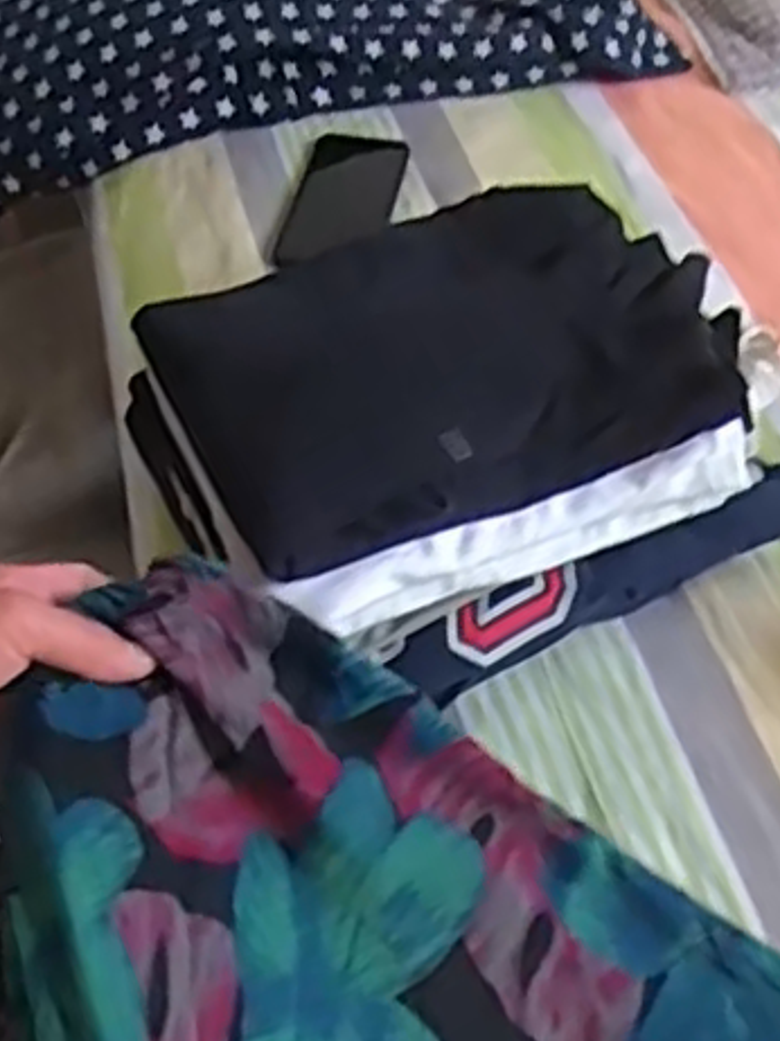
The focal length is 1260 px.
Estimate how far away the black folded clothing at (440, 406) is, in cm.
69.0
